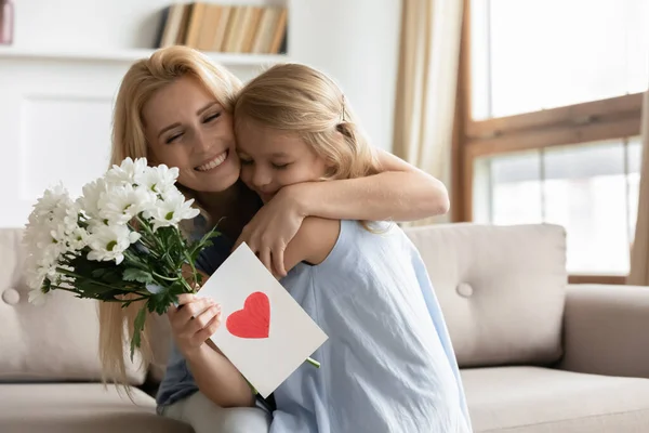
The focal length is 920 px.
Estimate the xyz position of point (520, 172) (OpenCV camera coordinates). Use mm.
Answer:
(731, -163, 3412)

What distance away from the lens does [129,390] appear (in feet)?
5.79

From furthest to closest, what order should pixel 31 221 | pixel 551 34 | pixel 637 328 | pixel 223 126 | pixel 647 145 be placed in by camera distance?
pixel 551 34 > pixel 647 145 > pixel 637 328 > pixel 223 126 > pixel 31 221

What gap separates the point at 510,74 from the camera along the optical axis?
3504 mm

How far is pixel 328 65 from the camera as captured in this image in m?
3.76

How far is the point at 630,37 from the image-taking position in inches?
115

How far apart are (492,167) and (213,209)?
213cm

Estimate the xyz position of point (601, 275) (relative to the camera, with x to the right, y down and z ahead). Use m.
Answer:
(0.93, 0.20, 3.06)

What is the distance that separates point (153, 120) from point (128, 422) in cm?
51

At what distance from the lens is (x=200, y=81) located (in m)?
1.54

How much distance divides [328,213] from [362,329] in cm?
18

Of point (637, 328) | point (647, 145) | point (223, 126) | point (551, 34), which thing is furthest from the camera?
point (551, 34)

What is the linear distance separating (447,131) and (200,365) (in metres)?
2.32

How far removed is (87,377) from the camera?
204cm

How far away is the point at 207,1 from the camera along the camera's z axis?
3654mm

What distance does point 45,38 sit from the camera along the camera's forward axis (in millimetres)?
3562

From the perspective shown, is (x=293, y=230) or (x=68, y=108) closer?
(x=293, y=230)

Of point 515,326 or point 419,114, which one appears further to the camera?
point 419,114

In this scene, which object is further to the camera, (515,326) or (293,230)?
(515,326)

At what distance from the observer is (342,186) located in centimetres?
142

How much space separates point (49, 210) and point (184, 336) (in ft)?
0.79

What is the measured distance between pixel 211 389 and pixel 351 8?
262 cm

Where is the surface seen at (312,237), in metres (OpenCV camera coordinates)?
(-0.02, 0.03, 1.37)
